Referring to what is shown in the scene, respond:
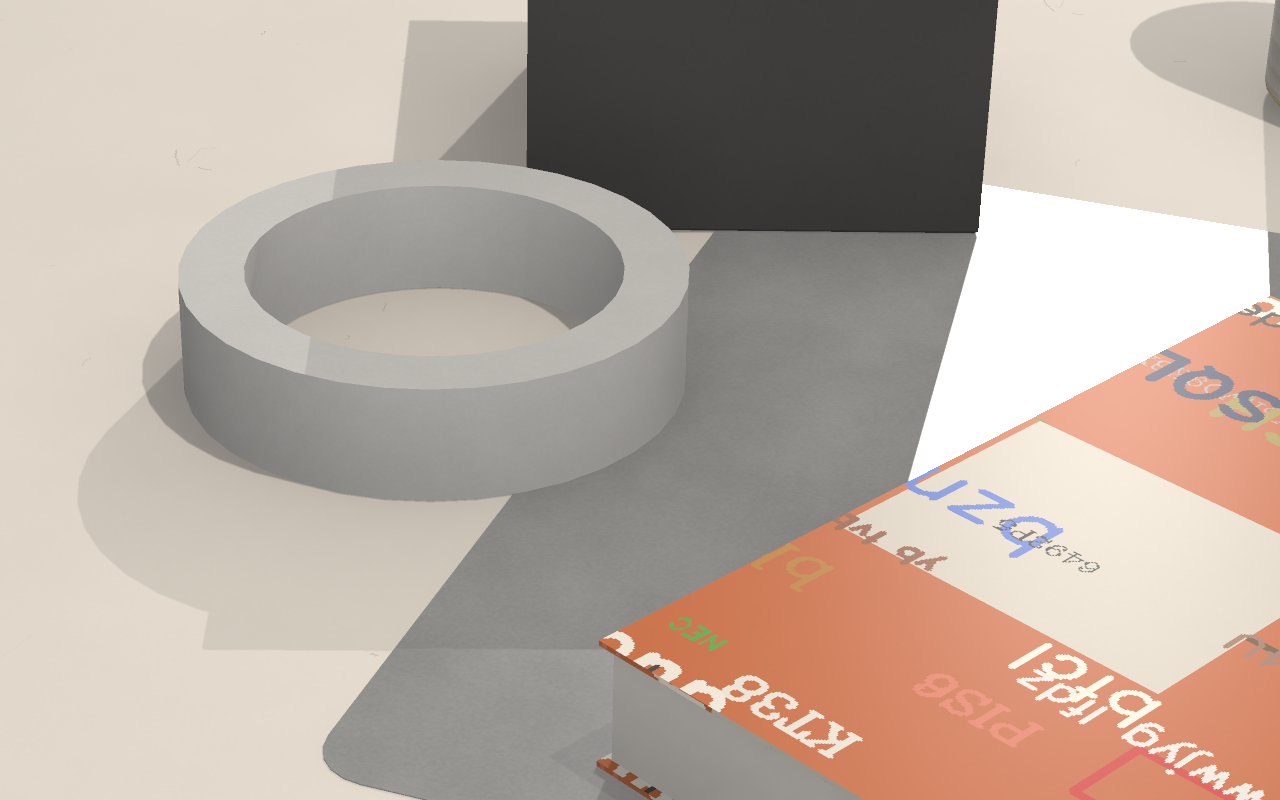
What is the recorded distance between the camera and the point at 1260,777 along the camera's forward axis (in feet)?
1.496

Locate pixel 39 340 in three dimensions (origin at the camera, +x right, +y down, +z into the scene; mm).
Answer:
(-124, -12, 622)

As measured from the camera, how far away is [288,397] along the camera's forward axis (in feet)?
1.856

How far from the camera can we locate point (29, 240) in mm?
663

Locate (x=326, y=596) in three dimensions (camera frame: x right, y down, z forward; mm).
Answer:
(-56, 35, 540)

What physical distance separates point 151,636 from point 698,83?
0.643 ft

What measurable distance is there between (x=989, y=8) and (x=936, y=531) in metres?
0.173

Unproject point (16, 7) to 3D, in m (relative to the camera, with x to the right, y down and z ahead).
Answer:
(-0.162, -0.102, 0.782)

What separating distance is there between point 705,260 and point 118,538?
16.3cm

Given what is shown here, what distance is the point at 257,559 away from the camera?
0.550m

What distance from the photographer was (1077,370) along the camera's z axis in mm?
621

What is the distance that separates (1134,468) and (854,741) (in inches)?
3.99

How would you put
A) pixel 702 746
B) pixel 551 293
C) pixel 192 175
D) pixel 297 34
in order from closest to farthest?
pixel 702 746
pixel 551 293
pixel 192 175
pixel 297 34

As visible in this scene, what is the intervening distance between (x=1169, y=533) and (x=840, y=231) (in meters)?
0.175

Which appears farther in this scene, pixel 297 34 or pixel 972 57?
pixel 297 34

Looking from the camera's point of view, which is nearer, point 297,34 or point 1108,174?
point 1108,174

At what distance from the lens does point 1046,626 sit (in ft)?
1.611

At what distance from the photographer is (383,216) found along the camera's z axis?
636 millimetres

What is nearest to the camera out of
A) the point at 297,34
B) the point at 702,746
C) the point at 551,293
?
the point at 702,746

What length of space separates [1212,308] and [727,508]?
0.138m

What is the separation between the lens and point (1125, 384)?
0.564 m

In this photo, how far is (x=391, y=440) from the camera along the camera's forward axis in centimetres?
56.3
